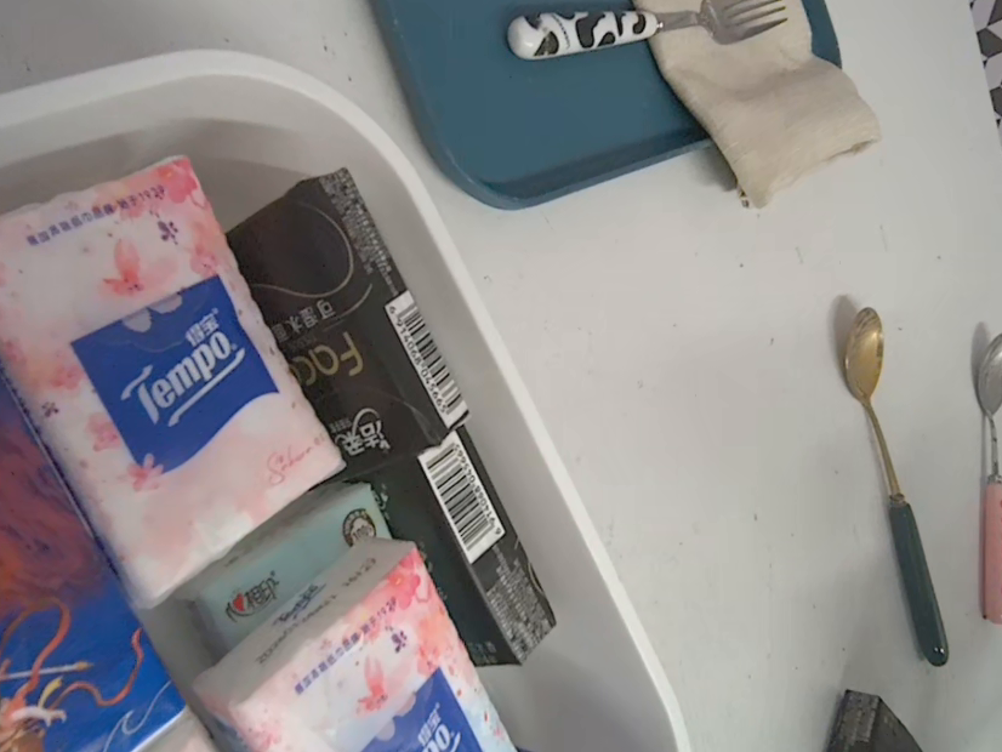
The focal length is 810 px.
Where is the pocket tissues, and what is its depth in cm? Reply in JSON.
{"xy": [140, 362], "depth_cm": 16.3}
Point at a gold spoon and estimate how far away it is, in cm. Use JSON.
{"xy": [897, 486], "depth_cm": 43.3}
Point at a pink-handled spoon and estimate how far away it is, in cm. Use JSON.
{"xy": [992, 486], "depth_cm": 51.0}
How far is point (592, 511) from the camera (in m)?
0.31
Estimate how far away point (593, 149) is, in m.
0.34
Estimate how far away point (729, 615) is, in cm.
34.9
